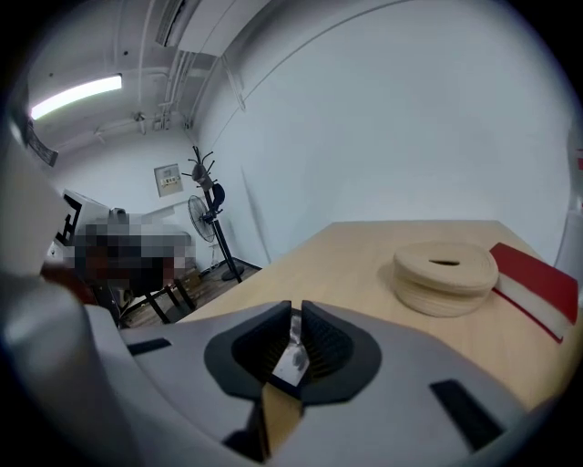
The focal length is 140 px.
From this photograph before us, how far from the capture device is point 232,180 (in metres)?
1.726

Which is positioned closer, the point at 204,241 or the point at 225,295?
the point at 225,295

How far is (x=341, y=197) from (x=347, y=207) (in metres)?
0.078

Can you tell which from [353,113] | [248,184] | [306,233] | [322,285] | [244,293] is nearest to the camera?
[322,285]

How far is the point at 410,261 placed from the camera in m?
0.211

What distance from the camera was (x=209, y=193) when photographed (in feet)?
4.360

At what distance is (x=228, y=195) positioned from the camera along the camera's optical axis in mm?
1983

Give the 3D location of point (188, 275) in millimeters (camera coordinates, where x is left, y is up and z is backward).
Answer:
(1905, -744, -2055)

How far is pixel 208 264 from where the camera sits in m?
2.628

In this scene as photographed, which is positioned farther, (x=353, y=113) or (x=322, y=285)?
(x=353, y=113)

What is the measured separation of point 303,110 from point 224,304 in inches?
46.67

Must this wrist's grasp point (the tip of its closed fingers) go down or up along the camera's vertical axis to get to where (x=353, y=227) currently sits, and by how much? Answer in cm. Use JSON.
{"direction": "up", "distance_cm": 9.2}

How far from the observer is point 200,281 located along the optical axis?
2266 millimetres

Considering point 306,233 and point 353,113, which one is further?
point 306,233

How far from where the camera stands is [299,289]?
1.224 feet

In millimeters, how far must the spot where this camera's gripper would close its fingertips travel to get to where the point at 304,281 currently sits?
314

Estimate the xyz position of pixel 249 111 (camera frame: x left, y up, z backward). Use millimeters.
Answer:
(458, 1243, -1084)

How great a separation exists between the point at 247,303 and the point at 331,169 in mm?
867

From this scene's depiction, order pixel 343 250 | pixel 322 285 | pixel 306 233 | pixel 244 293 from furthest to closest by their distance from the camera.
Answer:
pixel 306 233 → pixel 343 250 → pixel 244 293 → pixel 322 285

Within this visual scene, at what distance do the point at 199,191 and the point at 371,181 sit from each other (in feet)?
10.067

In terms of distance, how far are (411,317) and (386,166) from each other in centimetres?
72.7

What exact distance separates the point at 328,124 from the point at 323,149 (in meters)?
0.162

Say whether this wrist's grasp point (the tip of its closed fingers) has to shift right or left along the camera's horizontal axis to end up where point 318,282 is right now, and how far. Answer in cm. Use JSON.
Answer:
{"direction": "right", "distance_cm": 7.6}

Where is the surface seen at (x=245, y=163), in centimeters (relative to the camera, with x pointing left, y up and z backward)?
(55.3, 80.0, -141.0)

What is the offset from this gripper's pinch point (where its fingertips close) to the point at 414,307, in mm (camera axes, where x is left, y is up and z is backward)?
(-240, -90, -92)

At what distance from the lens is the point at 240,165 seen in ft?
4.860

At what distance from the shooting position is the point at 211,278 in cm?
227.5
